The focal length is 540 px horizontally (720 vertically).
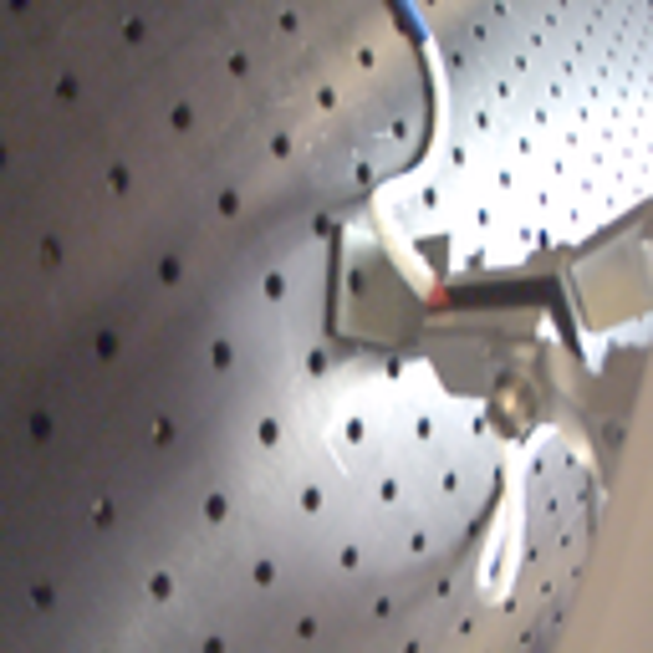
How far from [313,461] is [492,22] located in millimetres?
178

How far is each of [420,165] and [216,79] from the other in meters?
0.08

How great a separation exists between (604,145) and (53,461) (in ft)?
1.07

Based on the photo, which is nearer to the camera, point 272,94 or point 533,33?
point 272,94

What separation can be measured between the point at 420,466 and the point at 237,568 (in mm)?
81

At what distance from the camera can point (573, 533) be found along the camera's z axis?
281mm

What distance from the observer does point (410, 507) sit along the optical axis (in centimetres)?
20.2

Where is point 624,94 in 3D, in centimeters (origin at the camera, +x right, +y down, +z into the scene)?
(21.1, -12.8, 33.3)

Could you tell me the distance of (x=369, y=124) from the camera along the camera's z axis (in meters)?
0.19

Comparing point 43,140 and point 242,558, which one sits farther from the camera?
point 242,558

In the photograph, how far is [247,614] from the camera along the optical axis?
161 millimetres

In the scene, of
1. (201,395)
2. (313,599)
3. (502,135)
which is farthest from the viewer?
(502,135)

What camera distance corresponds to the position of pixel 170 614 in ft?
0.48

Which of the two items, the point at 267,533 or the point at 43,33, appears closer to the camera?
the point at 43,33

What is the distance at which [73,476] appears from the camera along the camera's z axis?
13.0 centimetres

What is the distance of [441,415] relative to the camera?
8.35 inches

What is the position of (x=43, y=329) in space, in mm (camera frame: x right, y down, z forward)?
(-75, 0, 126)

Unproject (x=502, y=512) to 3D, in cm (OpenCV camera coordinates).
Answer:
(7.8, 6.3, 23.2)

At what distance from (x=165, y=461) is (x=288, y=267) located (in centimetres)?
5.9

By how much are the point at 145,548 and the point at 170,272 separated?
0.06 metres

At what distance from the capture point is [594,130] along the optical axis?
0.975 ft

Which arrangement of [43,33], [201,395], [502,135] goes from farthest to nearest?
[502,135]
[201,395]
[43,33]

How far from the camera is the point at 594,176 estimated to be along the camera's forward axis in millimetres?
295
